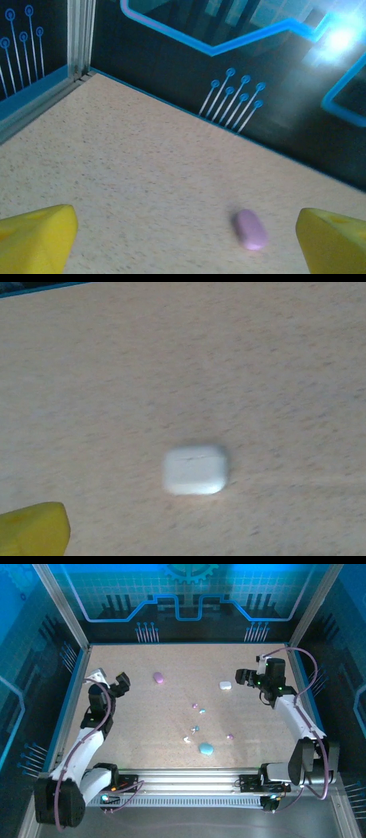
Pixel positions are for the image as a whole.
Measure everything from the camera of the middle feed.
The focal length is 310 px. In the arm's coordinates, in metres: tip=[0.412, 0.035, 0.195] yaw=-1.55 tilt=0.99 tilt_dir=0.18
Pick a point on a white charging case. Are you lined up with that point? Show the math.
White charging case: pixel (195, 469)
Where the gripper would land, going straight down: (273, 552)
Error right in the picture ≈ -0.060 m
Error up in the picture ≈ 0.066 m
Picture right, in the arm's axes = (cos(yaw), sin(yaw)) = (cos(-1.55), sin(-1.55)) = (0.021, -1.000)
Picture up, in the arm's axes = (-sin(yaw), cos(yaw)) = (1.000, 0.021)
Move = error right × picture right + error up × picture up = -0.060 × (0.021, -1.000) + 0.066 × (1.000, 0.021) = (0.065, 0.061) m
New position = tip + move = (0.412, 0.035) + (0.065, 0.061) = (0.477, 0.096) m
Distance to move = √(0.065² + 0.061²) = 0.089 m
Lined up (within 0.02 m)? 0.089 ≥ 0.02, so no
